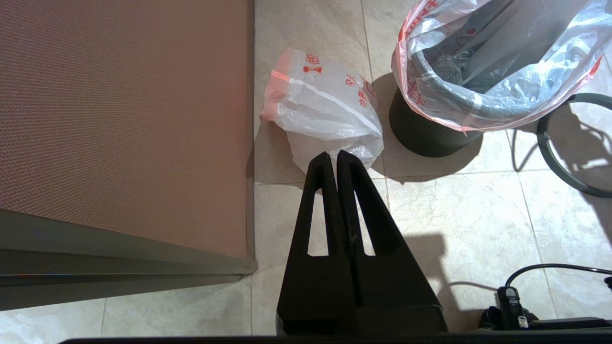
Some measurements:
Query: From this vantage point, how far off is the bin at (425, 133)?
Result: About 24.8 inches from the camera.
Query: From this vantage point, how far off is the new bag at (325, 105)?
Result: About 19.2 inches from the camera.
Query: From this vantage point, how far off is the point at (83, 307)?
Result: About 25.3 inches from the camera.
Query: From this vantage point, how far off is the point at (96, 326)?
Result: About 24.8 inches from the camera.
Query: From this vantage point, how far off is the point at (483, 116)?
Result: About 18.1 inches from the camera.
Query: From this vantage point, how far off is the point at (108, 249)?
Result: About 8.4 inches from the camera.
